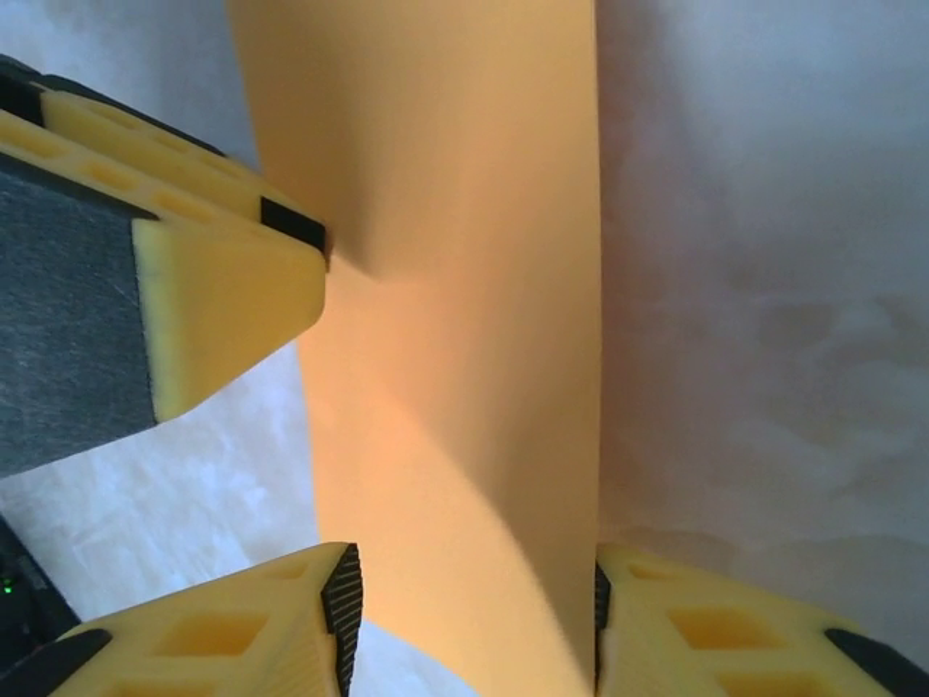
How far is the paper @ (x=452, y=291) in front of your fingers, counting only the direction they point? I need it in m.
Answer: about 0.039 meters
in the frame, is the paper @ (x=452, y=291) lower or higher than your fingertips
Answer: higher
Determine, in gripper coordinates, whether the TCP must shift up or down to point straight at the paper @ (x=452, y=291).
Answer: up
